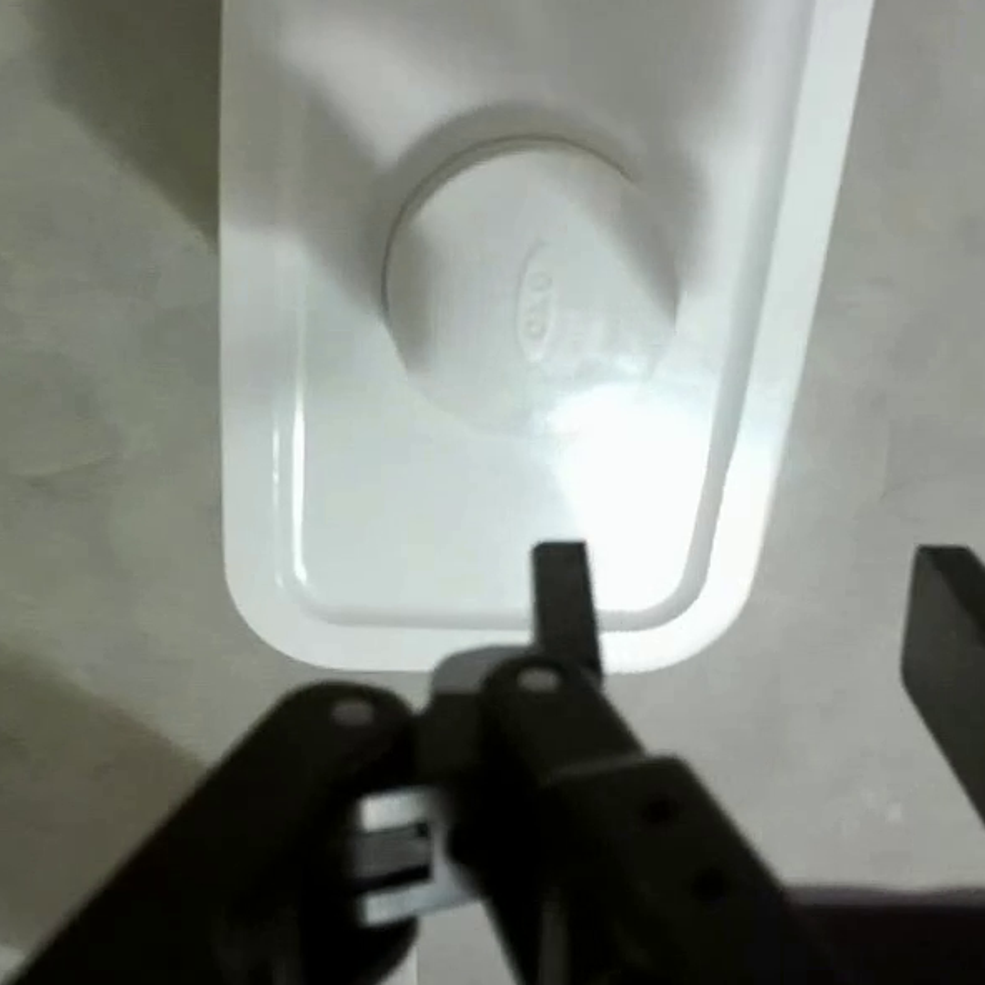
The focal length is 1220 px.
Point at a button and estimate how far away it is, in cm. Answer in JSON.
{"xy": [531, 285], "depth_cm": 21.8}
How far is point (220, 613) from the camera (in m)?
0.420
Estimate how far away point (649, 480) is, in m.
0.239
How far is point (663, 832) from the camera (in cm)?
9.4
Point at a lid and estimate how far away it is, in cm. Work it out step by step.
Location: (440, 534)
Endpoints: (220, 275), (821, 275)
Size in pixels = 821 − 220 = 601 px
Physical size ≈ 10.9 cm
Distance from the camera = focal length × physical size ÷ size in pixels = 1220 × 10.9 ÷ 601 = 22.1 cm
